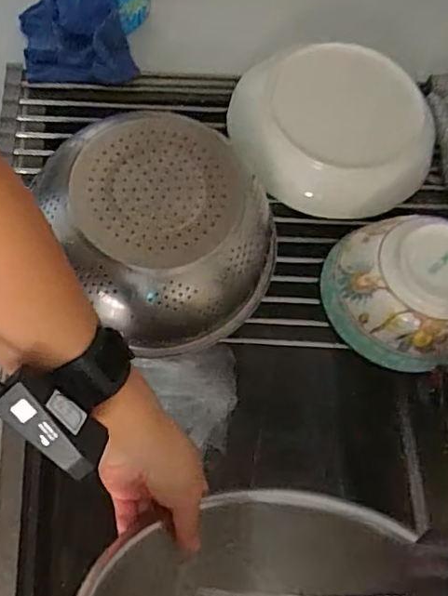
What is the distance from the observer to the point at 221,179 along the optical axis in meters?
0.486

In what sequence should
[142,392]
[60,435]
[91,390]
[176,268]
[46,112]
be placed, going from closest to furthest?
1. [60,435]
2. [91,390]
3. [142,392]
4. [176,268]
5. [46,112]

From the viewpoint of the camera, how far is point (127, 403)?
37.6cm

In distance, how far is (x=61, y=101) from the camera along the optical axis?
57.5 centimetres

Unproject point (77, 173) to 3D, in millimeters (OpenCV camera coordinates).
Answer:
(-122, -103, 465)

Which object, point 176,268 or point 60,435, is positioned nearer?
point 60,435

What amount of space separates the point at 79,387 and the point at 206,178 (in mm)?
220

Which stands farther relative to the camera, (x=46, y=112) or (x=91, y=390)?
(x=46, y=112)

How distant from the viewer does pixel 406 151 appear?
1.889ft

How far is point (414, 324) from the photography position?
0.501 metres

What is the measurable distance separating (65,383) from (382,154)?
0.377m

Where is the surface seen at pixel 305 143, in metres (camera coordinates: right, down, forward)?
(0.068, -0.142, 0.570)

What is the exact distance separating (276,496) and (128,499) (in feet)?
0.374

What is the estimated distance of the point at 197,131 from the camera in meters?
0.504

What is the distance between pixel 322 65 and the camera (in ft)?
1.949

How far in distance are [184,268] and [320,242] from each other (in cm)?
17.7

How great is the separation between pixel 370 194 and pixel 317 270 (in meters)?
0.085

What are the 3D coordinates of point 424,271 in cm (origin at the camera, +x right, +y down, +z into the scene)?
(15.0, -2.0, 50.5)

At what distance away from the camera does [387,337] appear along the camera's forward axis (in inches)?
20.23

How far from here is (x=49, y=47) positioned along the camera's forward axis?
59.0 centimetres

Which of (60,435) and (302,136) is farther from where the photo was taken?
(302,136)

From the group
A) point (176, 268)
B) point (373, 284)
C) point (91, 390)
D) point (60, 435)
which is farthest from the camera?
point (373, 284)

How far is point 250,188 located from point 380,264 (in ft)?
0.396
